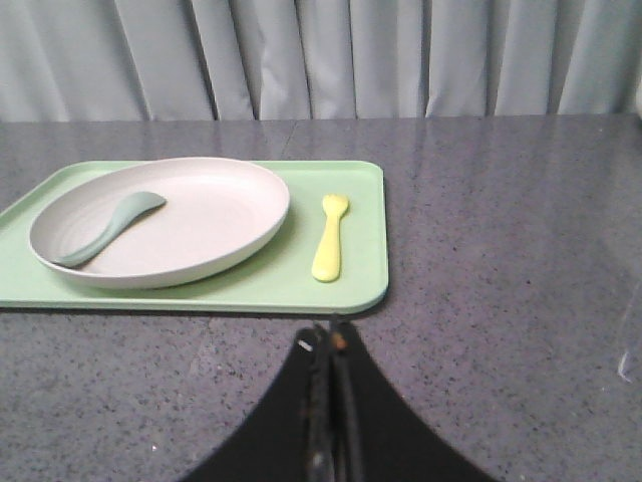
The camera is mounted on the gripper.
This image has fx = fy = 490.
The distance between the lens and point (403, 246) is 17 inches.
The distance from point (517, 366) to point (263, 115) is 23 inches.
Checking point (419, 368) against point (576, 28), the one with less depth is point (419, 368).
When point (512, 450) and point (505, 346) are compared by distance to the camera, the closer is point (512, 450).
